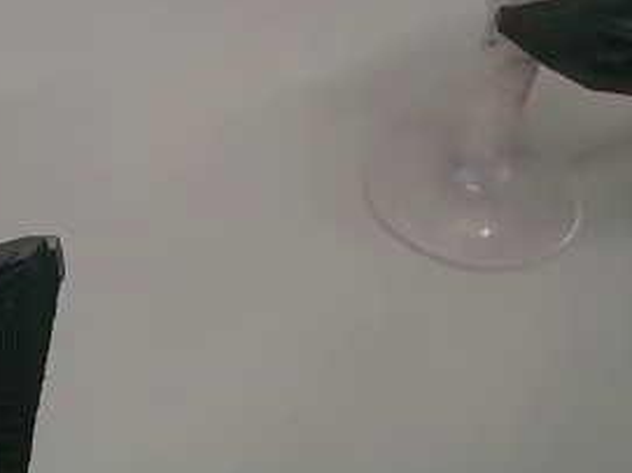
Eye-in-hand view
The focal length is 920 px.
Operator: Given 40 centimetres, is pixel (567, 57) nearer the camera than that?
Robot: Yes.
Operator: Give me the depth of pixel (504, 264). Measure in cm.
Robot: Looks like 26.3 centimetres.
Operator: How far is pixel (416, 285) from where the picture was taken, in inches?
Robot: The depth is 10.1 inches.
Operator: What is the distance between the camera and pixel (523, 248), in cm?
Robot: Close to 26.8 centimetres.
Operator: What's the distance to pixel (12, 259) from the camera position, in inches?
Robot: It's roughly 3.5 inches from the lens.
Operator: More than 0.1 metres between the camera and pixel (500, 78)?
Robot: Yes.
